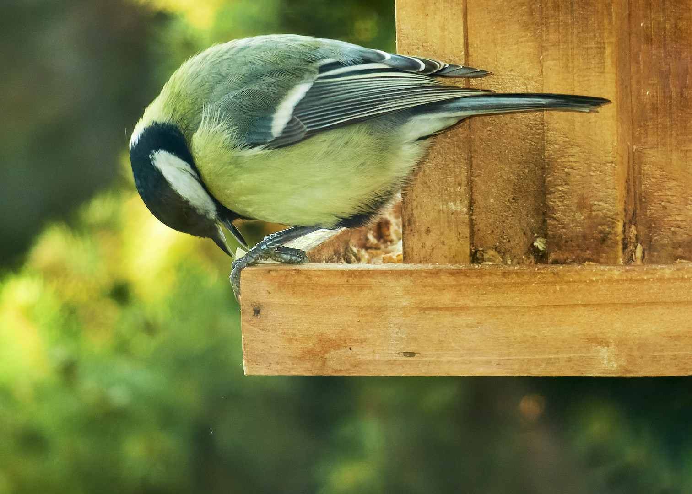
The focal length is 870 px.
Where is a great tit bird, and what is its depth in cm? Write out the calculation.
Location: (300, 135)
Opposite edges: (133, 169), (608, 100)
Size in pixels = sqrt((608 - 133)**2 + (169 - 100)**2) = 480 px
Actual size ~ 12.0 cm
Depth = focal length * actual size / size in pixels = 870 * 12.0 / 480 = 21.8 cm
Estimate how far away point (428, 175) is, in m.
0.219
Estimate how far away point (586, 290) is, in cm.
18.8
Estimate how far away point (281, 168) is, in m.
0.214
